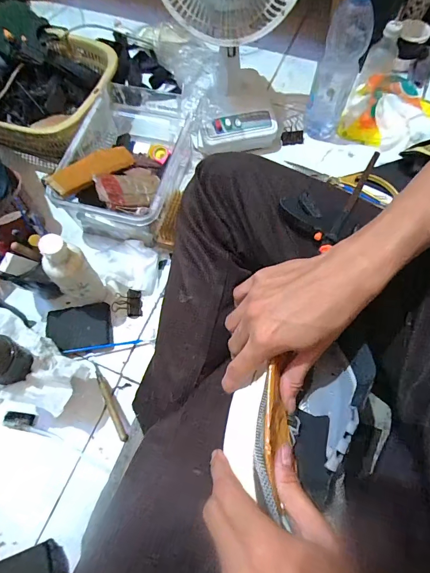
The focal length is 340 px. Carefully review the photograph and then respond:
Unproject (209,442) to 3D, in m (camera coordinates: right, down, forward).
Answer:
(-0.006, 0.156, 0.335)

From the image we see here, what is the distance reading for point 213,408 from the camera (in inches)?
14.01

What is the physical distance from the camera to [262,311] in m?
0.276

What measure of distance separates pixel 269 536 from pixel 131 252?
0.442 metres

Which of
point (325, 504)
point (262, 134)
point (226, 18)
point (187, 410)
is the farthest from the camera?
point (262, 134)

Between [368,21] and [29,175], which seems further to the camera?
[29,175]

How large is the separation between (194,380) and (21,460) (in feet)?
0.909

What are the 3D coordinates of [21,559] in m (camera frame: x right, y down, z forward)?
(-0.228, 0.320, 0.393)

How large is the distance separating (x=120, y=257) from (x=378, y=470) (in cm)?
44.1

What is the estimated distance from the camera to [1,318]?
1.353 ft

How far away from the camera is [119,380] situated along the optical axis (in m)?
0.481

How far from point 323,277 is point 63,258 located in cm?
30.2

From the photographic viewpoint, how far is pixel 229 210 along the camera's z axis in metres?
0.376

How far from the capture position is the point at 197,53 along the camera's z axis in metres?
0.504

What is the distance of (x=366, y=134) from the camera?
0.640m

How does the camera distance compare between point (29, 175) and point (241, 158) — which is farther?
point (29, 175)

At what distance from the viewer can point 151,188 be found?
1.804ft

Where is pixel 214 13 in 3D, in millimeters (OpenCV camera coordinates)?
(0, -399, 489)

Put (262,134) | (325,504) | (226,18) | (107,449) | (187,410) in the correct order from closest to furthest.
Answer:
1. (325,504)
2. (187,410)
3. (107,449)
4. (226,18)
5. (262,134)

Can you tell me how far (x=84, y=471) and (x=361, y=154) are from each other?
0.677 meters

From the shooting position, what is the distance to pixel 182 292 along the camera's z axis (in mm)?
396

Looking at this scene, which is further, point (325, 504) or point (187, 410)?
point (187, 410)

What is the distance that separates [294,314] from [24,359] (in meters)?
0.318
